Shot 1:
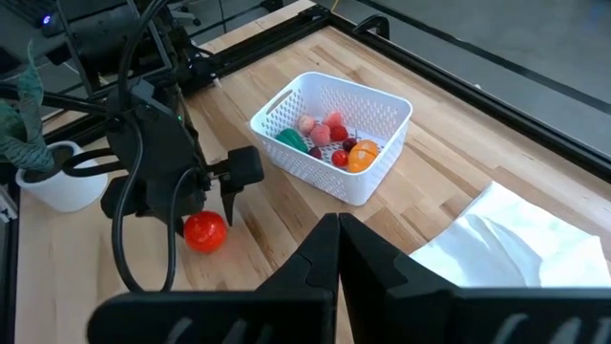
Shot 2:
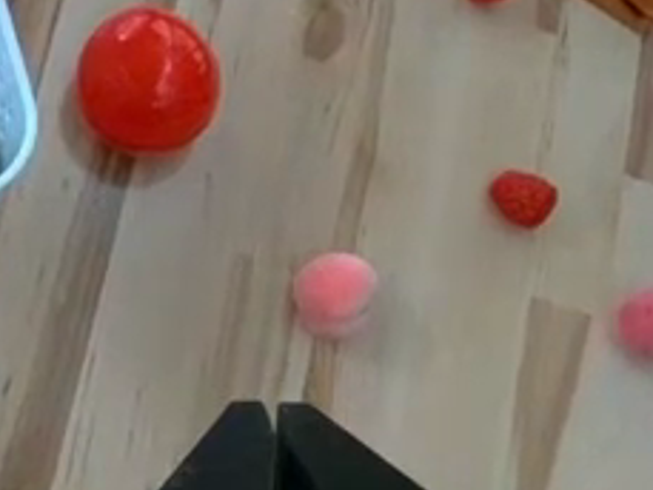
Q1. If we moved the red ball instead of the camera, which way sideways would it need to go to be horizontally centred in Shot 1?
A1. right

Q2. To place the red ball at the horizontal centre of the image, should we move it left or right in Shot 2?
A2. right

